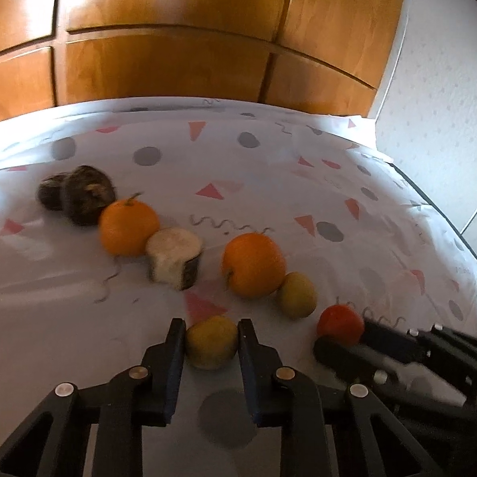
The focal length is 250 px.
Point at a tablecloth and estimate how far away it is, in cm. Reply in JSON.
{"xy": [292, 174], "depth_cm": 27.9}
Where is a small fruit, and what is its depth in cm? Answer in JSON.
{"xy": [211, 343], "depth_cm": 10.6}
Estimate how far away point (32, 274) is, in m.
0.131
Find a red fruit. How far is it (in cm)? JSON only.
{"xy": [340, 325], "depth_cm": 12.5}
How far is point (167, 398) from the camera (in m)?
0.072
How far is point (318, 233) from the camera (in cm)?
21.0
